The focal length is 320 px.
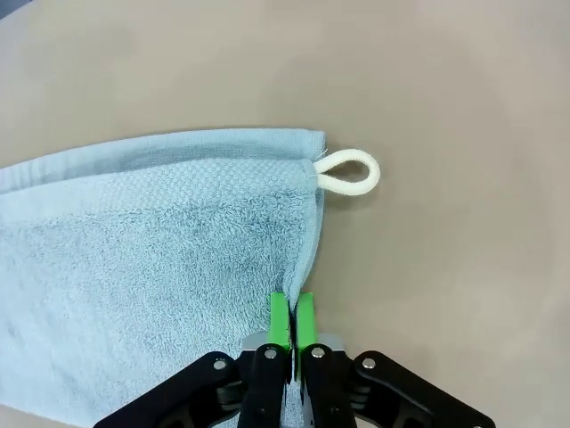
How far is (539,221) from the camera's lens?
0.150 meters

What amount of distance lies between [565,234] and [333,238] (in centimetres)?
15.6

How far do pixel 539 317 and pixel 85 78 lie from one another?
0.313 metres

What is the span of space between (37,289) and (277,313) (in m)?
0.142

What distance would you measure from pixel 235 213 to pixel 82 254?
85mm

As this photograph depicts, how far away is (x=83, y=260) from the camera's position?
0.141m

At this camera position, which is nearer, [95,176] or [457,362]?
[95,176]

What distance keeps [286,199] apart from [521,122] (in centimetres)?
14.0

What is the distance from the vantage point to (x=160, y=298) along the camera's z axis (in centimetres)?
14.3

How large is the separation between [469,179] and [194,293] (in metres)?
0.147

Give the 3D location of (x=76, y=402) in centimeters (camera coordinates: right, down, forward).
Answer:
(-13.8, 11.9, 15.5)

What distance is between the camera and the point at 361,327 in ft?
0.530

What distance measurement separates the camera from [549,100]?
0.137m

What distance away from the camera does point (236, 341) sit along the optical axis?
0.472 feet

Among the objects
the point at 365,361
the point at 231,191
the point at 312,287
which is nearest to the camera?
the point at 365,361

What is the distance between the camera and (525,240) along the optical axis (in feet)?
0.499

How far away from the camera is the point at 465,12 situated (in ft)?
0.431

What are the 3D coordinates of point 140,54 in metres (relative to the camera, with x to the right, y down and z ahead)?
(-0.075, -0.085, 0.138)

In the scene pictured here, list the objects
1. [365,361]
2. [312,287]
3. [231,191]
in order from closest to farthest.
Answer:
[365,361] → [231,191] → [312,287]

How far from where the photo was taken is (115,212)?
0.136 m

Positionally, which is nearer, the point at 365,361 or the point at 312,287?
the point at 365,361

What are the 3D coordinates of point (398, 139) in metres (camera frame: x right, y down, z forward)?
(0.053, -0.039, 0.145)
